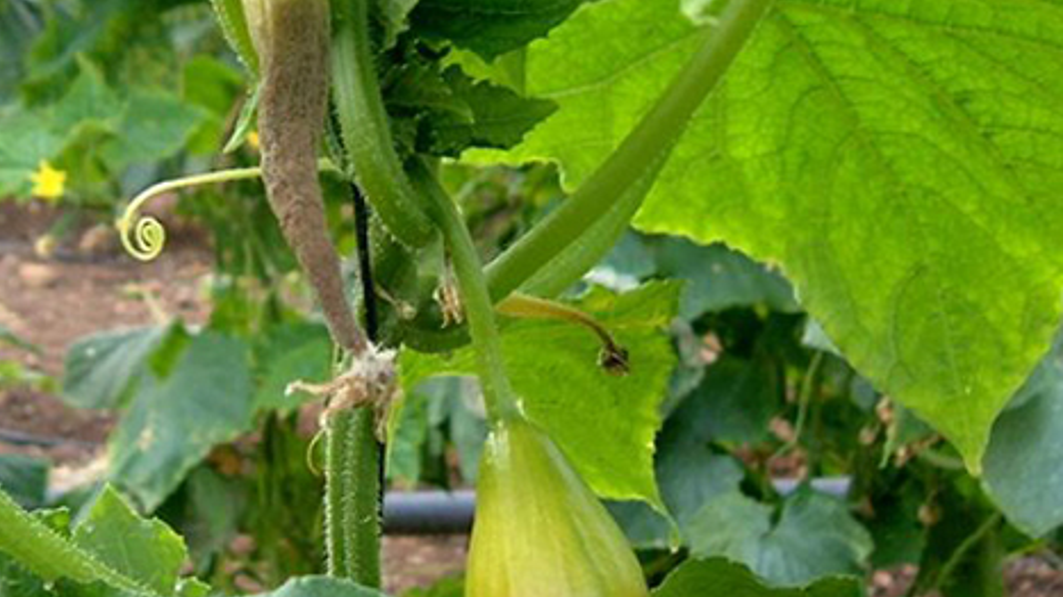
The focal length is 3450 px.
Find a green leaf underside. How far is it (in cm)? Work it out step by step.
Position in the image: (586, 388)
Edges: (406, 352), (658, 411)
Size in the image = √((658 − 406)² + (411 − 352)²) = 259 px
True size ≈ 5.9 cm
Depth = focal length × true size ÷ size in the image = 3450 × 5.9 ÷ 259 = 78.6 cm
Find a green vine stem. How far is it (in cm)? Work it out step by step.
Position in the image: (472, 299)
Edges: (429, 169), (508, 418)
Size in the image = √((508 − 429)² + (418 − 169)²) = 261 px
True size ≈ 4.7 cm
Depth = focal length × true size ÷ size in the image = 3450 × 4.7 ÷ 261 = 62.1 cm
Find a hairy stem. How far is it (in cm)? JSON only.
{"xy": [647, 131], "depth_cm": 65.2}
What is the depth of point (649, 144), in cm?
65.2
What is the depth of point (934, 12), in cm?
77.9
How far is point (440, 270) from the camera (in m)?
0.633
